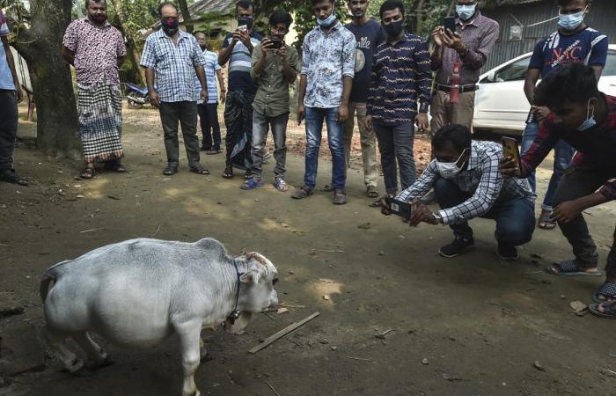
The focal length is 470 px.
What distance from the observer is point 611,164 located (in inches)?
126

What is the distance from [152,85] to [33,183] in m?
1.73

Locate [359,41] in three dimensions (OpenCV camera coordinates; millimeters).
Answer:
(579, -1758, 5285)

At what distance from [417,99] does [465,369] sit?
3.13 m

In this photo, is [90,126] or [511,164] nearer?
[511,164]

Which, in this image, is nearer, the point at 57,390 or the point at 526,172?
the point at 57,390

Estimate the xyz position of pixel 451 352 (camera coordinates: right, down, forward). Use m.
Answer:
(0.79, 0.85, 2.58)

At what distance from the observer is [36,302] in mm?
2787

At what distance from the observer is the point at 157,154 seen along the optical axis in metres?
7.47

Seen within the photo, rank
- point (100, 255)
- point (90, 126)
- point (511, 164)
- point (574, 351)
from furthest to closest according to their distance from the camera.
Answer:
point (90, 126)
point (511, 164)
point (574, 351)
point (100, 255)

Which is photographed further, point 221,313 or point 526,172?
point 526,172

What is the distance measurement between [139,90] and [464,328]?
46.4 ft

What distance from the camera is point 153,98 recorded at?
5652mm

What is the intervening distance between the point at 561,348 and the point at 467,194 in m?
1.40

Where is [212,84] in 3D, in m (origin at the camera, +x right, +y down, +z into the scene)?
(-1.63, -1.93, 8.02)

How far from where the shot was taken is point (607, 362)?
2.52 m

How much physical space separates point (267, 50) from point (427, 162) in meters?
3.40

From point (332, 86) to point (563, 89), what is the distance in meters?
2.54

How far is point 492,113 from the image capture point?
8.98 meters

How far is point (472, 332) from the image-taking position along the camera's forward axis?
2.79 meters

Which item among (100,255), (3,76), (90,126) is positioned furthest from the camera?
(90,126)

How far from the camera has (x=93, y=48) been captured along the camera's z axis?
17.7 feet

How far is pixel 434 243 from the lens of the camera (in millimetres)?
4215
